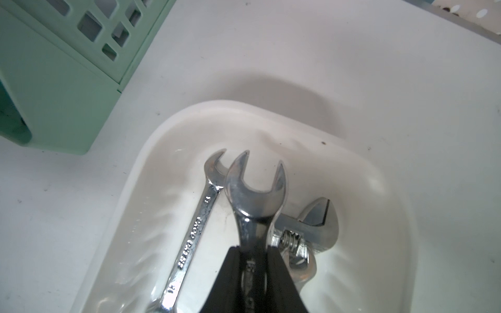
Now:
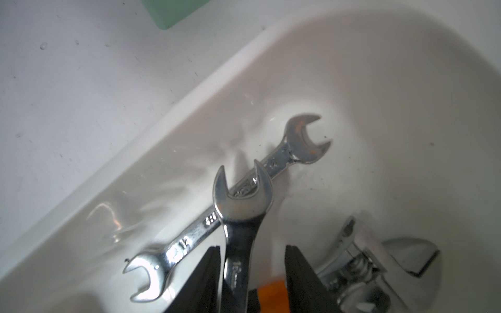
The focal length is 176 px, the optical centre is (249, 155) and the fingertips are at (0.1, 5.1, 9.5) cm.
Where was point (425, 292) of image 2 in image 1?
[331, 232]
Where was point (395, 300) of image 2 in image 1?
[314, 248]
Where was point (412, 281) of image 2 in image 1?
[321, 229]
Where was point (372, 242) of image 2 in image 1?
[287, 220]
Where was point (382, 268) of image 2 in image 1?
[300, 233]
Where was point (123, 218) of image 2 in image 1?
[122, 297]
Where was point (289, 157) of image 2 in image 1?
[215, 189]
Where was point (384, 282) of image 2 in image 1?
[305, 240]
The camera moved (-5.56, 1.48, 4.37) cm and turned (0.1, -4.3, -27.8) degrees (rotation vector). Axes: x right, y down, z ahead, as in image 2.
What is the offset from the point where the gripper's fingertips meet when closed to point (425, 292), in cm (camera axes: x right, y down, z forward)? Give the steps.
In image 1: (331, 232)
Lens distortion: small
Without the rotation = (331, 232) rotated by (-0.1, 4.3, 27.8) degrees = (300, 268)
Shift in x = 300 - 425 = -125 px
Pixels from centre = 300 - 249 = 51 px
Depth = (focal length × move right - pixels from centre × move ahead) / shift = (176 × (-5.56) - 51 × 4.37) / (-125) = (-978.56 - 222.87) / (-125) = -1201.43 / (-125) = 9.6 cm
Right of the camera ≈ 9.7 cm
Down from the camera ≈ 7.0 cm
Offset = (right, down, depth) - fingertips = (9.7, 7.0, 9.6) - (0.1, 5.1, 9.5) = (9.6, 1.9, 0.1) cm
Between the fingers? no
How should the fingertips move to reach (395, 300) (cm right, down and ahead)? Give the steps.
In image 1: (314, 248)
Lens distortion: small
Without the rotation = (314, 248) rotated by (-0.1, 4.3, 27.8) degrees = (276, 273)
Shift in x = 276 - 395 = -119 px
Pixels from centre = 276 - 249 = 27 px
Depth = (focal length × move right - pixels from centre × move ahead) / shift = (176 × (-5.56) - 27 × 4.37) / (-119) = (-978.56 - 117.99) / (-119) = -1096.55 / (-119) = 9.2 cm
Right of the camera ≈ 7.7 cm
Down from the camera ≈ 7.2 cm
Offset = (right, down, depth) - fingertips = (7.7, 7.2, 9.2) - (0.1, 5.1, 9.5) = (7.6, 2.1, -0.3) cm
Between the fingers? no
